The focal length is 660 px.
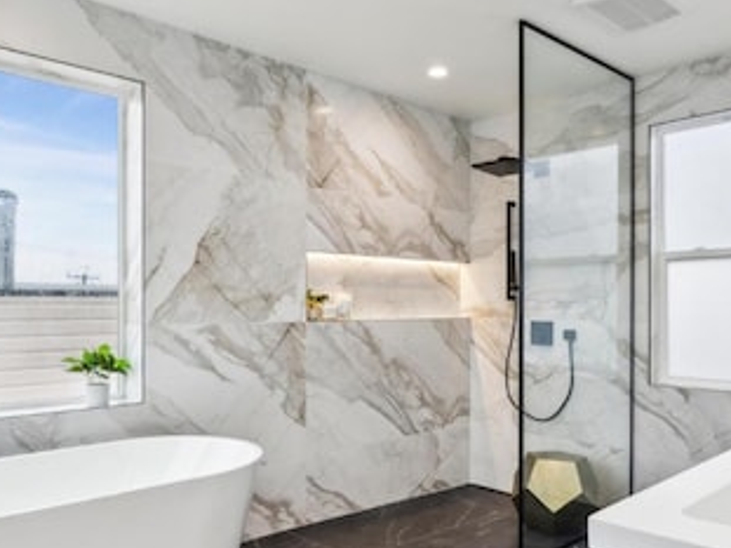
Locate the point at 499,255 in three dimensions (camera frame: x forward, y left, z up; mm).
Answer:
(4400, -907, 116)

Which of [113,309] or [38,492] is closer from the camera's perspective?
[38,492]

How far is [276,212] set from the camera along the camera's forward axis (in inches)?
138

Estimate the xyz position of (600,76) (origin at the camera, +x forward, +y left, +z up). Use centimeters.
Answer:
(342, -122, 101)

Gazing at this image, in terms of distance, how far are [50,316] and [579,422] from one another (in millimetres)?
2518

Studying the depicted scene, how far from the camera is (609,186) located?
135 inches

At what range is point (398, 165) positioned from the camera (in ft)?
13.6

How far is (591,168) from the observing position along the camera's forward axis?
330 centimetres

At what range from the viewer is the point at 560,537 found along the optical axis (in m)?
3.20

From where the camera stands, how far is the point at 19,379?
282 cm

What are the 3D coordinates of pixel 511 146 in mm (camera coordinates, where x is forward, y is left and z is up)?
(4404, -977, 832)

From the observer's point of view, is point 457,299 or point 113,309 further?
point 457,299

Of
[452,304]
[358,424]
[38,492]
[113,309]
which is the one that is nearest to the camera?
[38,492]

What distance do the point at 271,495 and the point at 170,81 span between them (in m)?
2.10

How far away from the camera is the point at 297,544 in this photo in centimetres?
328

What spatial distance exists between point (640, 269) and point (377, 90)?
185 cm

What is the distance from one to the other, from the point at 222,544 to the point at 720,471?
1.64 m

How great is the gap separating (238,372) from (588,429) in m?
1.78

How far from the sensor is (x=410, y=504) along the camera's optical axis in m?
3.96

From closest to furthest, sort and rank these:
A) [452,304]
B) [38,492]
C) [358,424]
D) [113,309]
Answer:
1. [38,492]
2. [113,309]
3. [358,424]
4. [452,304]

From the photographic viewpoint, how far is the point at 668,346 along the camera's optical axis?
11.5 feet

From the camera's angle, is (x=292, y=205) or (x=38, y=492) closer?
(x=38, y=492)

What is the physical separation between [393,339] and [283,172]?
120 centimetres
